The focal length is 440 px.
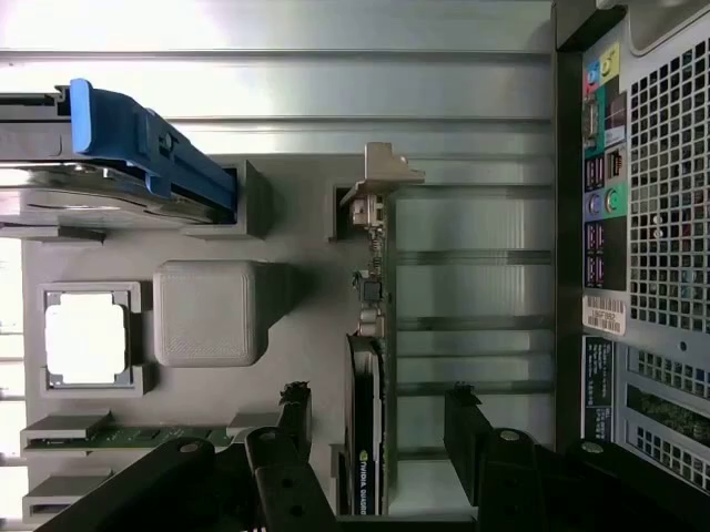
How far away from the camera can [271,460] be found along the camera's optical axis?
9.3 centimetres

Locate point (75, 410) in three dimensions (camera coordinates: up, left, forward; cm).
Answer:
(-8.1, 16.2, 25.1)

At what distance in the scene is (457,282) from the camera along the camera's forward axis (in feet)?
0.862

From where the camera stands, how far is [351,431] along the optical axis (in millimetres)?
186

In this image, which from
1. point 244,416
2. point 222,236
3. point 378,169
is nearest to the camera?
point 378,169

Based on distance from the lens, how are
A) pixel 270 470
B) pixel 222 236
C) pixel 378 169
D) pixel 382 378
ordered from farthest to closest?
pixel 222 236 > pixel 382 378 > pixel 378 169 > pixel 270 470

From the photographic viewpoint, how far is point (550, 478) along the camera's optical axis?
0.301 ft

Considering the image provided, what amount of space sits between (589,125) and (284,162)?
171 mm

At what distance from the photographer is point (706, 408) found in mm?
180

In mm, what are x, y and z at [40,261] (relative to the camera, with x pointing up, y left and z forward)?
(6, 183, 252)

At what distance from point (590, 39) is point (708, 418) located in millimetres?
192

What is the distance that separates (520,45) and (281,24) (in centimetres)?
14.3

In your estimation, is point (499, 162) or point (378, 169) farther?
point (499, 162)

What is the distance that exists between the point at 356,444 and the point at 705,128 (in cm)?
18.4

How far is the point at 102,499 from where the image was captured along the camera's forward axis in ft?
0.257

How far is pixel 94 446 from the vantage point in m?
0.228

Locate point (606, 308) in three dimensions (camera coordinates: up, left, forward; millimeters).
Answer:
(-19, -131, 225)

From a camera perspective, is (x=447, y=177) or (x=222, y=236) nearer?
(x=222, y=236)

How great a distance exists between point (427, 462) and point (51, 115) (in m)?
0.253

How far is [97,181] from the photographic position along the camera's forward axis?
11.7 centimetres

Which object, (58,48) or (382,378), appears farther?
(58,48)

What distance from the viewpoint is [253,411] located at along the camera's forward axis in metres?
0.257

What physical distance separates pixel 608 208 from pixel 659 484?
0.577ft
